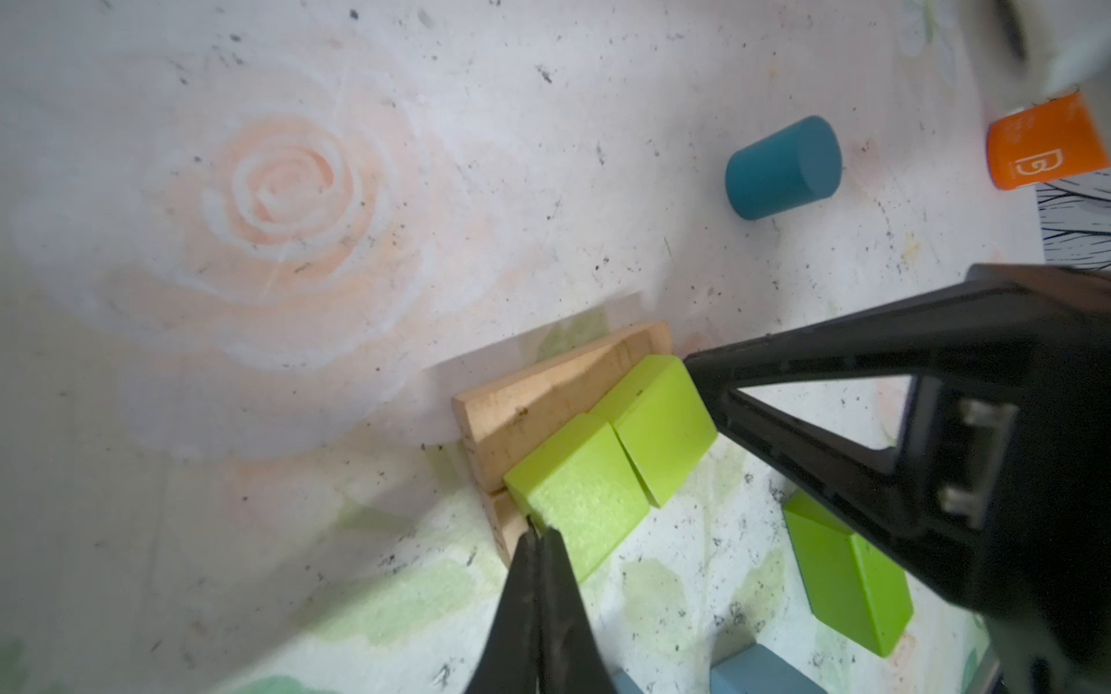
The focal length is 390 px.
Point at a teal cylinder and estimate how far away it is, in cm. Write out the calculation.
Pixel: (782, 166)
Endpoints: (771, 135), (795, 207)
Span in the image = √((795 − 771)² + (207 − 135)²) = 76 px
Physical span ≈ 2.8 cm
Distance = focal length × physical span / span in the image = 390 × 2.8 / 76 = 14.4 cm
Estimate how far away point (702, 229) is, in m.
0.163
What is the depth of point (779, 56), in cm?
18.9
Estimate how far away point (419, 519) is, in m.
0.111
